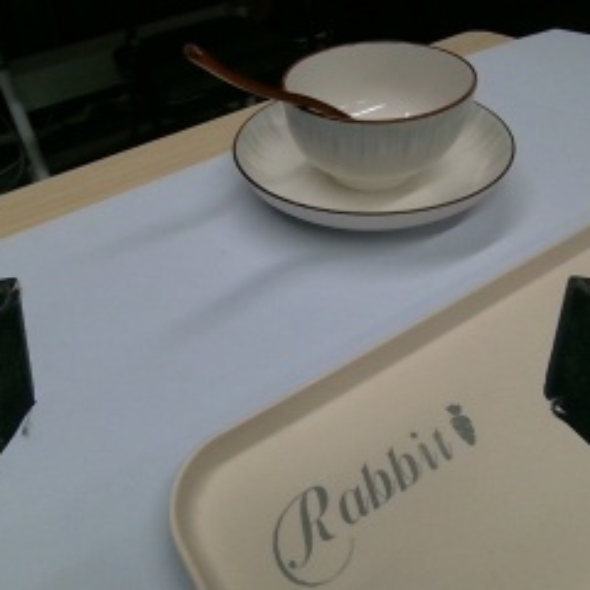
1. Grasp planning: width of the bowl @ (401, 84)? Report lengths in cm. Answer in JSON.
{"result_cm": 10.3}
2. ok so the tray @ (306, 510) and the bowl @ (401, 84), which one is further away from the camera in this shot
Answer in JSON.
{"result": "bowl"}
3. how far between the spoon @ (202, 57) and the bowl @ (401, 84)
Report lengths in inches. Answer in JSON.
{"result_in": 6.7}
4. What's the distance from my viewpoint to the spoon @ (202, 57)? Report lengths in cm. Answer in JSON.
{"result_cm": 24.7}
